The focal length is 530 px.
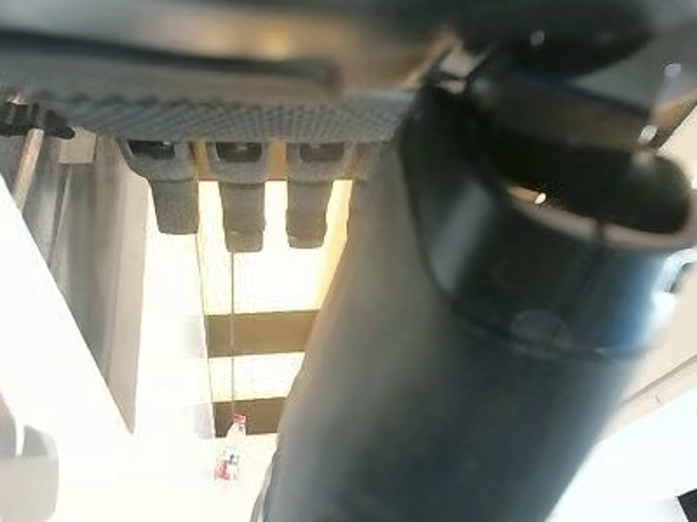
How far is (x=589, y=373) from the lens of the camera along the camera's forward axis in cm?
5.5

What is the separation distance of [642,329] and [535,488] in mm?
22

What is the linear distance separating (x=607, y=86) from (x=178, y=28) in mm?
42

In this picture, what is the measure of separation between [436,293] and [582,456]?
0.091 feet

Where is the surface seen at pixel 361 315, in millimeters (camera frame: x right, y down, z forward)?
(1, 6, 59)

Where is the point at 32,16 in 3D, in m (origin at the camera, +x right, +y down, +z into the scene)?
(-0.029, -0.023, 0.048)

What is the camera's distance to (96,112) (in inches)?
2.69

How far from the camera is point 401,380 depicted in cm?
5.7

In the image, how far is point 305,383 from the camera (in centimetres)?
6.8

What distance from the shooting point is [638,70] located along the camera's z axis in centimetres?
5.6

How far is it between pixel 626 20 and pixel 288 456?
0.203ft

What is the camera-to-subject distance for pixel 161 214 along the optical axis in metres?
0.12

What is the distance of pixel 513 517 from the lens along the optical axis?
0.207 ft

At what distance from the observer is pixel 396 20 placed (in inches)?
2.02

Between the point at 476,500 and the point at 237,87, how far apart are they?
0.05 m

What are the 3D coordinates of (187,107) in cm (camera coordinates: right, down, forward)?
(-2.1, -2.0, 6.8)

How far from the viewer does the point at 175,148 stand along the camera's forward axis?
0.322ft

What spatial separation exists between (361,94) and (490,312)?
2.8 cm
